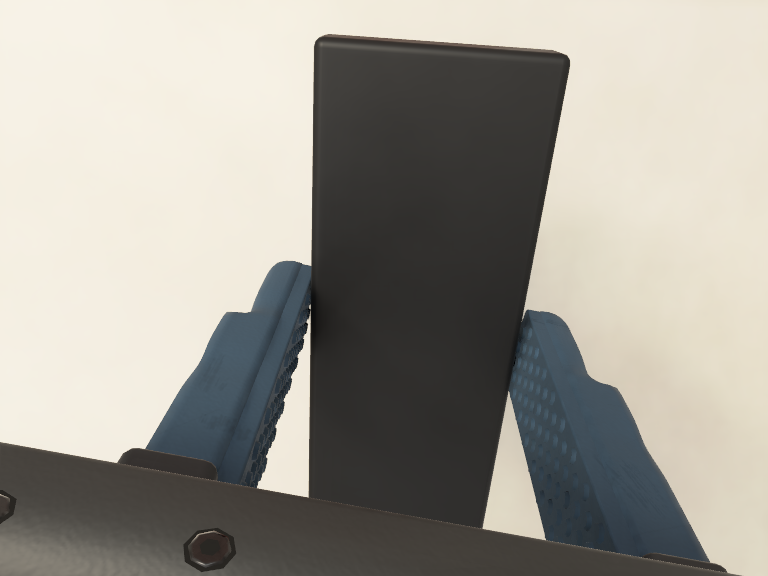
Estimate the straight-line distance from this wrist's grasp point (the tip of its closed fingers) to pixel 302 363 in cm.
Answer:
17.8

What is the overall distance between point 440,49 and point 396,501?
116mm

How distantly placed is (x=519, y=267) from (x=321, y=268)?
0.145 feet

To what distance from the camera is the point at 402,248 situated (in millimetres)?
132

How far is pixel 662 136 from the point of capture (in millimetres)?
261

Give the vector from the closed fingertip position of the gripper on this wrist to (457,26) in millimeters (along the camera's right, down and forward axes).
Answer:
(23, -116, 93)

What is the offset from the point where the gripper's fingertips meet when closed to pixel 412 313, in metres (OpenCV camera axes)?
(-0.001, -0.002, -0.013)

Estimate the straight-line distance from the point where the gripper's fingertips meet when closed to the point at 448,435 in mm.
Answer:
31

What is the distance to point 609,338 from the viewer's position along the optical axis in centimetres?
30.5

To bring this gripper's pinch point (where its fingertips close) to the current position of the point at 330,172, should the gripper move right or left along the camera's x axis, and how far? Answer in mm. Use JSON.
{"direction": "left", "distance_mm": 19}

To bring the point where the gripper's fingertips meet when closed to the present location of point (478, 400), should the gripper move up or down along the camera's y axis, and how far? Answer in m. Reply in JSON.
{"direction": "down", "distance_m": 0.020}

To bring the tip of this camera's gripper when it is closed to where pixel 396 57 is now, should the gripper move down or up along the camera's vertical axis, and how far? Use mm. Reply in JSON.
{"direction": "up", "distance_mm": 53}

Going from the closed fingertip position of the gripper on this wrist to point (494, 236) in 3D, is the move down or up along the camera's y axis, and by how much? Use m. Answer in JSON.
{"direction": "up", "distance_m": 0.020}

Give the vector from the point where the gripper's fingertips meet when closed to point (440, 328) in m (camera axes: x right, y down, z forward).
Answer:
(0.006, 0.001, -0.012)

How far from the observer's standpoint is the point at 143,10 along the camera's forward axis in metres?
0.248

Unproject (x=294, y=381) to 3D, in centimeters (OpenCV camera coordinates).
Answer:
(-4.9, 5.1, 32.6)

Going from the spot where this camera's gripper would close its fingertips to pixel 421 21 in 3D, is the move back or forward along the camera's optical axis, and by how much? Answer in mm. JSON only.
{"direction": "forward", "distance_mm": 93}

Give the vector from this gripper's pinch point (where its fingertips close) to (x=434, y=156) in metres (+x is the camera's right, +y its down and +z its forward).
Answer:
(0.003, -0.035, -0.030)

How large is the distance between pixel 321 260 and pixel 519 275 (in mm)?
44

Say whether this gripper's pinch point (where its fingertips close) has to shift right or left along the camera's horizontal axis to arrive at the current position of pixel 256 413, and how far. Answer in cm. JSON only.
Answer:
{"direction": "left", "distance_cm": 2.8}
